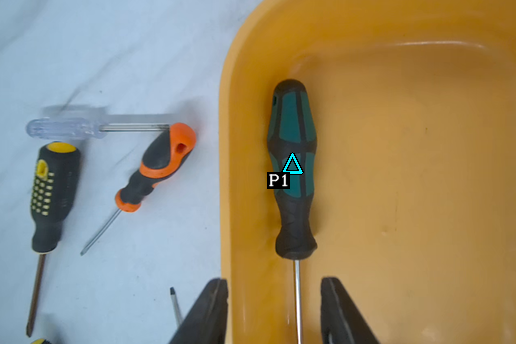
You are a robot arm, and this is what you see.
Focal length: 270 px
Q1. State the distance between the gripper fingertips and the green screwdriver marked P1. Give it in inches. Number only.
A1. 2.8

